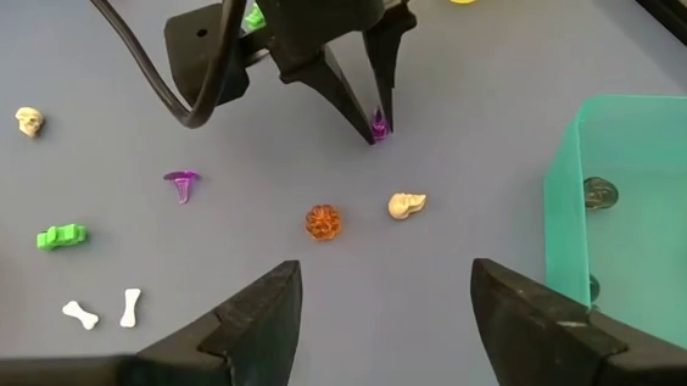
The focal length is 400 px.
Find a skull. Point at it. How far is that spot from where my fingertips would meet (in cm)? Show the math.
Where the fingertips would meet: at (387, 284), depth ≈ 10.9 cm
Skull: at (29, 117), depth ≈ 30.8 cm
Forward = object depth - fingertip depth = 30.8 - 10.9 = 19.9 cm
Right of the fingertips ≈ -26.1 cm
Down from the fingertips ≈ -9.7 cm
Distance = sqrt(forward^2 + right^2 + down^2) = sqrt(19.9^2 + (-26.1)^2 + (-9.7)^2) = 34.2 cm
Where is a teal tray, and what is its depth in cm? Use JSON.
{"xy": [655, 144], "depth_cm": 23.1}
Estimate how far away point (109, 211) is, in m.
0.288
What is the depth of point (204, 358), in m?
0.059
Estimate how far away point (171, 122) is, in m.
0.305
